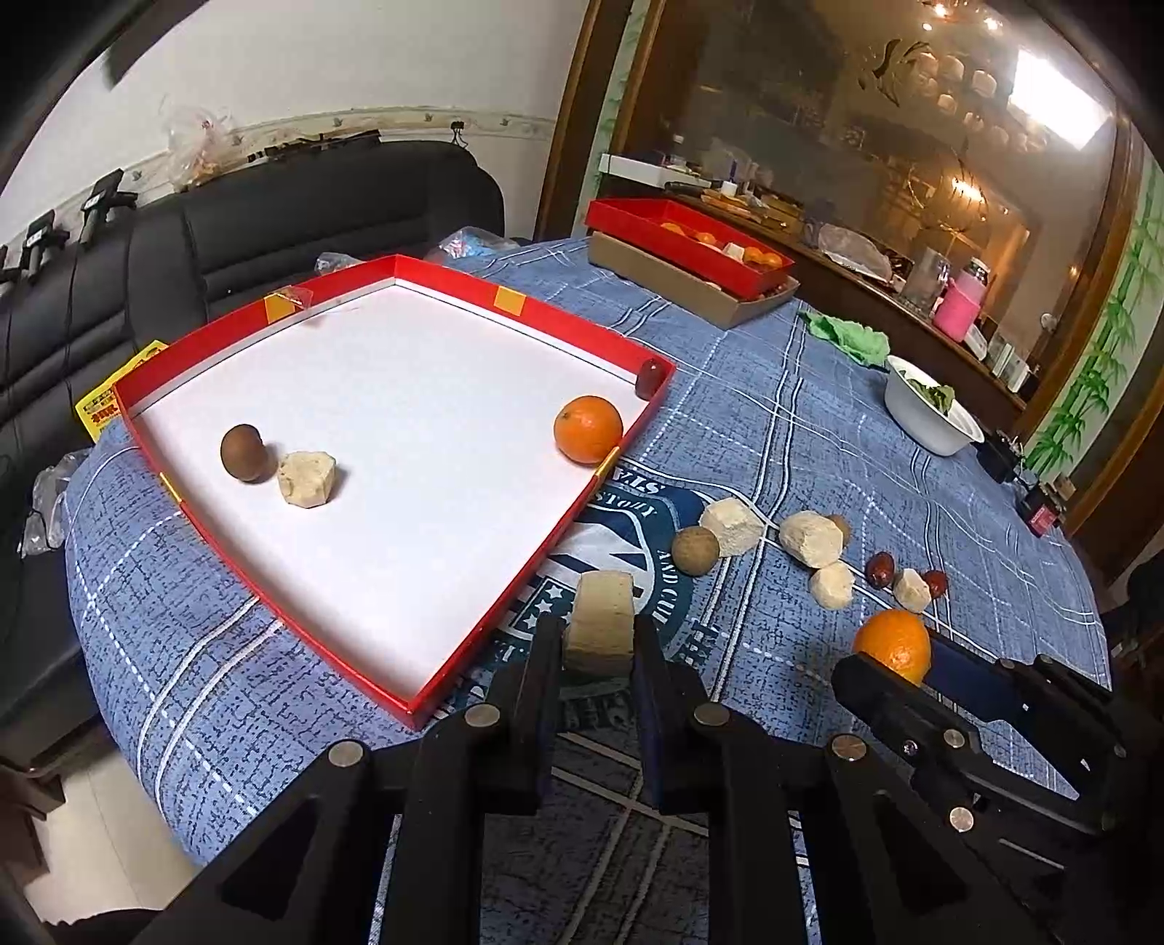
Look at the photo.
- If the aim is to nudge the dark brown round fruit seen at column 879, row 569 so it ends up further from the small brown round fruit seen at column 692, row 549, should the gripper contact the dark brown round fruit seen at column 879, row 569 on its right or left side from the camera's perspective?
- left
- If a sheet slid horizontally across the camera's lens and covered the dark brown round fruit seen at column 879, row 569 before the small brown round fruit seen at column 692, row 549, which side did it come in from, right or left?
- right
